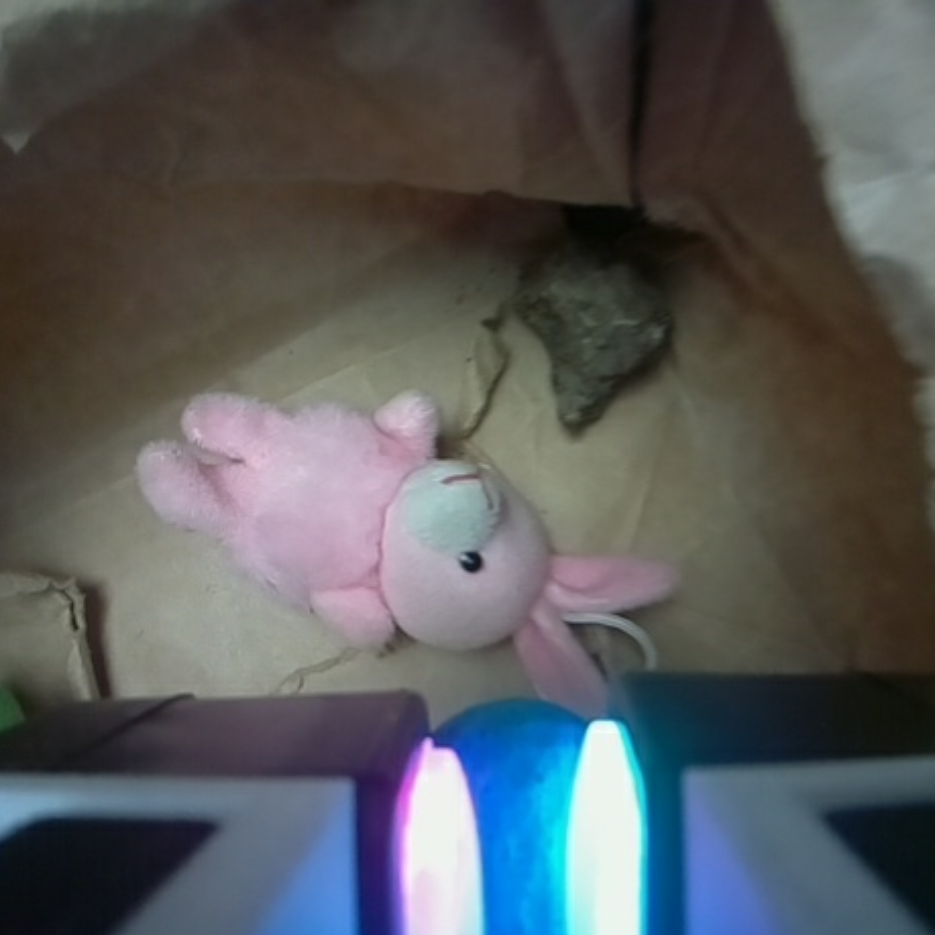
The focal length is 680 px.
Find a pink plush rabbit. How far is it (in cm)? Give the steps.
Pixel: (328, 500)
Endpoints: (202, 397), (582, 646)
Apparent span = sqrt((582 - 202)^2 + (646 - 397)^2) = 454 px
Real span ≈ 9.1 cm
Distance = focal length * real span / apparent span = 680 * 9.1 / 454 = 13.6 cm
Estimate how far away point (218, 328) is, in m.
0.152
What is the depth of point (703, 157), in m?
0.098
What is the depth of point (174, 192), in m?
0.121
